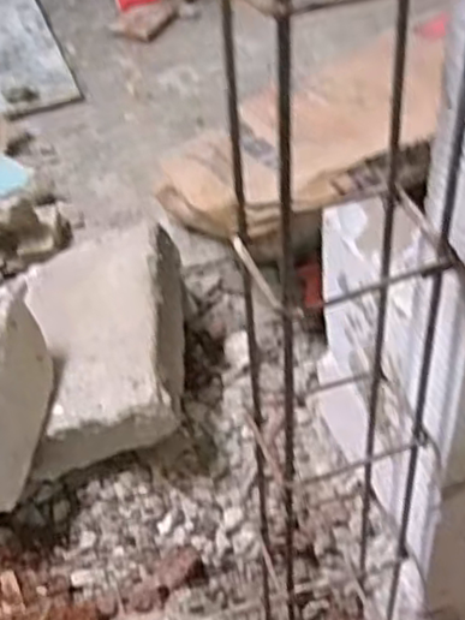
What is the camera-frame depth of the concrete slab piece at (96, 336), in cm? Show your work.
Opposite edges: (104, 233), (111, 457)
Physical span across the line of sight: about 27.1 cm
Span in pixels = sqrt((111 - 104)^2 + (457 - 233)^2) = 224 px
Focal length: about 820 px
Depth = focal length * physical span / span in pixels = 820 * 27.1 / 224 = 99.2 cm
